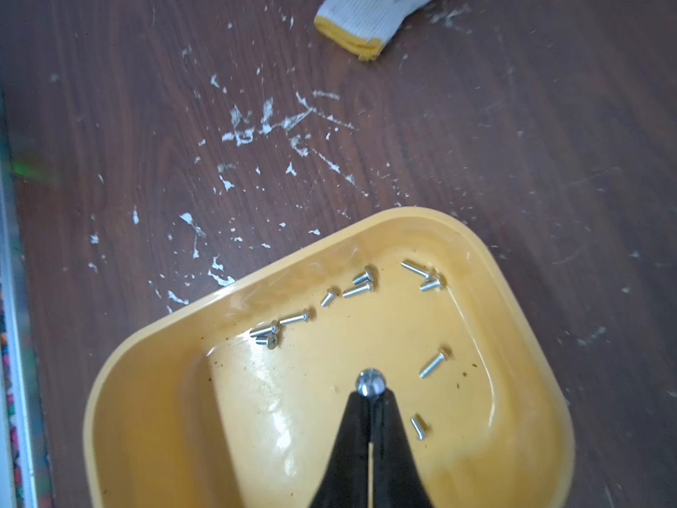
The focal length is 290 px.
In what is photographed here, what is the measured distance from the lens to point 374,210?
22.8 cm

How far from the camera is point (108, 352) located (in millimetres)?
253

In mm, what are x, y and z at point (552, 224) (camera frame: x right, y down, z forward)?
(161, -21, 201)

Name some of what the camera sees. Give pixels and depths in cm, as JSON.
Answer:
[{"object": "glove", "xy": [365, 20], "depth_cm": 24.4}]

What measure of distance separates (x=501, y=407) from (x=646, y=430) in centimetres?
9.3

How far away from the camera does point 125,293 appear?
25.8 centimetres

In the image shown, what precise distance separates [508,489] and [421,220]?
15.4cm

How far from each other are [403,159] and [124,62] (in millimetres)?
287

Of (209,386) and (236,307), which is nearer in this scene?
(236,307)

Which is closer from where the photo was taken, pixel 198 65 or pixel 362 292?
pixel 362 292

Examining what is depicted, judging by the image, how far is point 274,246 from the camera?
0.240 metres

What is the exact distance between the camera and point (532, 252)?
0.201 m

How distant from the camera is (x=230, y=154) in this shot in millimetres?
260

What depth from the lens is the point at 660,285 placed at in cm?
18.2

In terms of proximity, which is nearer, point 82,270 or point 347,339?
point 347,339

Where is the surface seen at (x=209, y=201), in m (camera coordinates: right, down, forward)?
(-0.109, -0.043, 0.257)

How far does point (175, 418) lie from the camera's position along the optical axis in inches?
8.68

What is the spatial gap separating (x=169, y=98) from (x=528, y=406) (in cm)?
36.5
